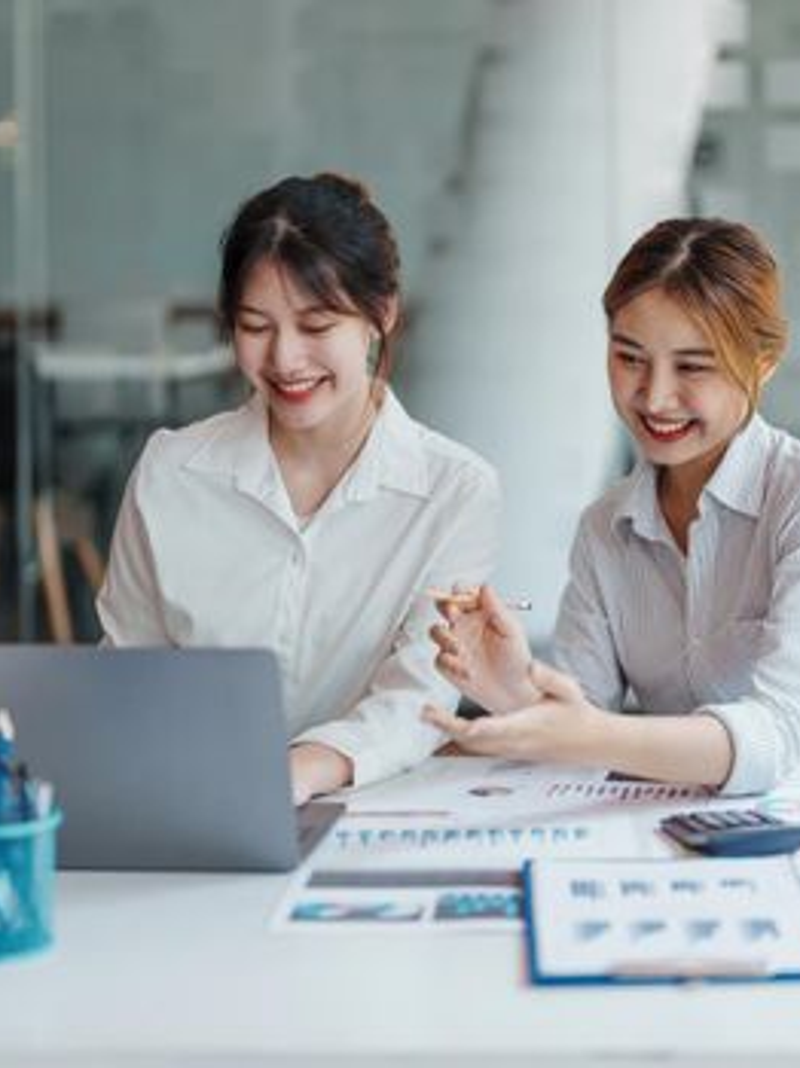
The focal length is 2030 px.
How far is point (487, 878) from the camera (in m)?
1.703
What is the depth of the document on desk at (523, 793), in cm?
201.2
